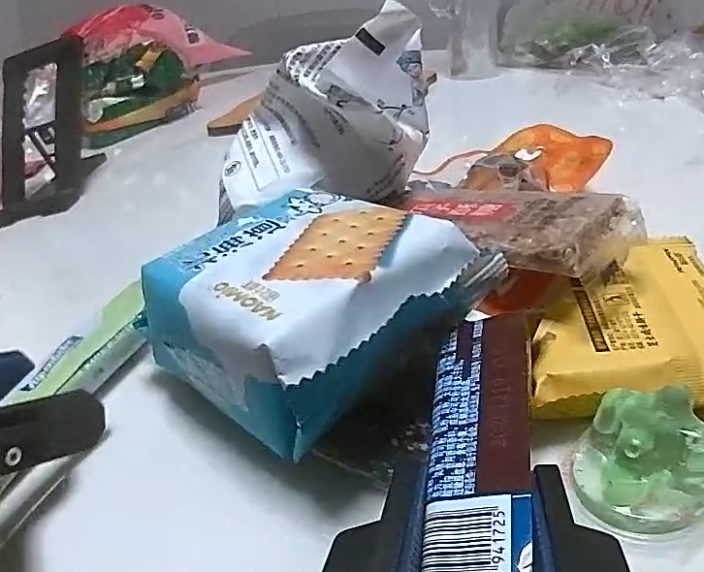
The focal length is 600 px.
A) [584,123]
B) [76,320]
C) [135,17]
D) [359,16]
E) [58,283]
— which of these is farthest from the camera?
[359,16]

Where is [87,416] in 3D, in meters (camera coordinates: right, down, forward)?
(-0.086, 0.039, 0.174)

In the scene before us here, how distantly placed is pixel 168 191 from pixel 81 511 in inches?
10.67

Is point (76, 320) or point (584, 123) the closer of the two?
point (76, 320)

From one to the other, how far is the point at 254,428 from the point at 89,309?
15.7 cm

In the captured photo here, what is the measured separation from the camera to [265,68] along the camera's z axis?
865 mm

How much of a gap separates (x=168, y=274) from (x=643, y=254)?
0.504 ft

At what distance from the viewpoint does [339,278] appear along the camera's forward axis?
0.14 meters

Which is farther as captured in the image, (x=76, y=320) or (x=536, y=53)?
(x=536, y=53)

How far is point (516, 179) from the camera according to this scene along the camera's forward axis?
275 mm

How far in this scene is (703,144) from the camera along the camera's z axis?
0.34 meters

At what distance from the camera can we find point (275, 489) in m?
0.15

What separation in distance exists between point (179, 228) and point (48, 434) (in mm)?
183

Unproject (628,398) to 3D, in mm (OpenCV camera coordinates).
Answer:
(64, 26, 126)

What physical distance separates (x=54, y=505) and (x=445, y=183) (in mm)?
221

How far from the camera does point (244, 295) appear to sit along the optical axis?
0.14 meters

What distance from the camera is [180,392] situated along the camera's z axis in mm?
194

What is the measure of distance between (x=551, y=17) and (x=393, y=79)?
0.41m

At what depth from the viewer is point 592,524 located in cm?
12.0

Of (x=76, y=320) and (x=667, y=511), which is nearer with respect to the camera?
(x=667, y=511)

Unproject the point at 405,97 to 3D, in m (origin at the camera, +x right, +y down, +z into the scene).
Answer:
(0.021, -0.080, 0.243)

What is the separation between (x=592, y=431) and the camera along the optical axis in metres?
0.13

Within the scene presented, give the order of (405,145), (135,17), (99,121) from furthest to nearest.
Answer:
(135,17)
(99,121)
(405,145)
